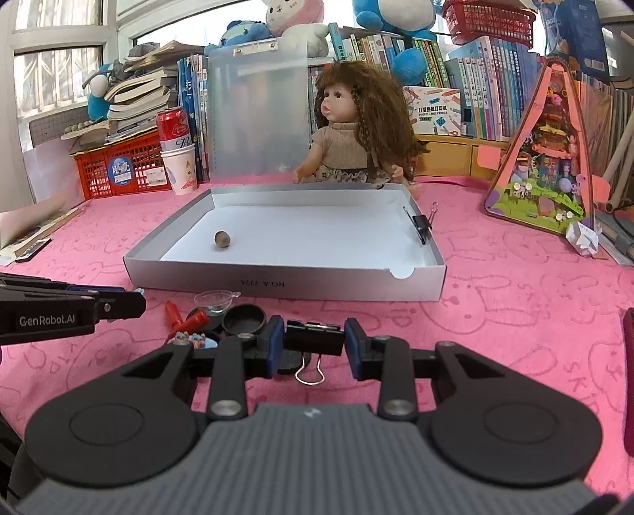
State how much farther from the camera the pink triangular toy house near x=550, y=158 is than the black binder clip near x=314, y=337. The pink triangular toy house near x=550, y=158 is farther by 0.173 metres.
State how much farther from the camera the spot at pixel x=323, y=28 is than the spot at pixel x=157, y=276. The spot at pixel x=323, y=28 is farther by 0.247 metres.
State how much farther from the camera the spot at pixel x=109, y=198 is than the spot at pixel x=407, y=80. The spot at pixel x=109, y=198 is farther by 0.170 metres.
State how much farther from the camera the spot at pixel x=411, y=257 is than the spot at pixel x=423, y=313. The spot at pixel x=411, y=257 is farther by 0.067 metres.
